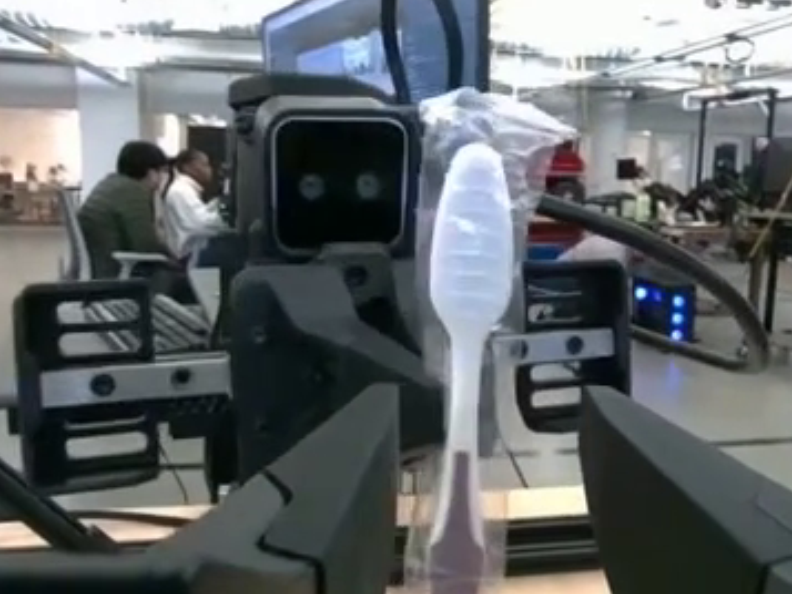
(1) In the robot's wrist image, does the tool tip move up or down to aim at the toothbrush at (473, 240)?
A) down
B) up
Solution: B)
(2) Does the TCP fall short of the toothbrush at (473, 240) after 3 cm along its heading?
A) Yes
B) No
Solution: B)
